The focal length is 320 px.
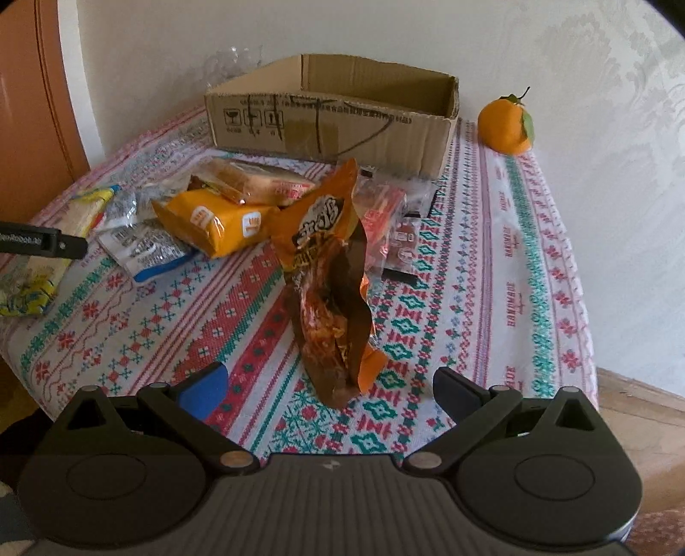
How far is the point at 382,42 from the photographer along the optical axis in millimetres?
383

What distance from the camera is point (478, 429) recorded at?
0.217 ft

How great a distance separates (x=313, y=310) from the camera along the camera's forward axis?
0.164 meters

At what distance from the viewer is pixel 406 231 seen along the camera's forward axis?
0.224 m

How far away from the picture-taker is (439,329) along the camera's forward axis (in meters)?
0.177

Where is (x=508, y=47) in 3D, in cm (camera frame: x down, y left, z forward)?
(-36.8, -26.4, 31.3)

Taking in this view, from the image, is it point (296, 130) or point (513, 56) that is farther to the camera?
point (513, 56)

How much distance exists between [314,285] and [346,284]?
22 millimetres

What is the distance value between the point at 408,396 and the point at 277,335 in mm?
76

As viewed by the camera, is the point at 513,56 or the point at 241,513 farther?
the point at 513,56

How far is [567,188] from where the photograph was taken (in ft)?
1.403

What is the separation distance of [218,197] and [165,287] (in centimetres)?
6.8

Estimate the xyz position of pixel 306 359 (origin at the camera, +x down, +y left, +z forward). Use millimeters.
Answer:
(33, 13, 158)

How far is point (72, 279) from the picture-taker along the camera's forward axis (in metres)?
0.190

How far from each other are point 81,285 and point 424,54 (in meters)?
0.528

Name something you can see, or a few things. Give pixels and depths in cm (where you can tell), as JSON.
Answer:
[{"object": "floor", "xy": [634, 411]}, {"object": "leaf", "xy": [528, 127], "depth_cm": 32.5}, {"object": "yellow pack", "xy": [214, 223], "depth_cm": 17.5}, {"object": "biscuit pack", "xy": [257, 180], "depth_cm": 19.1}, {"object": "upright orange-brown snack bag", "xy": [330, 278], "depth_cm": 16.7}, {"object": "open cardboard box", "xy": [334, 116], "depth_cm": 25.1}]

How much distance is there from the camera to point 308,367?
0.512ft

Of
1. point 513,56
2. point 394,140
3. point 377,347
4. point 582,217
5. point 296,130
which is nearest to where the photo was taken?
point 377,347
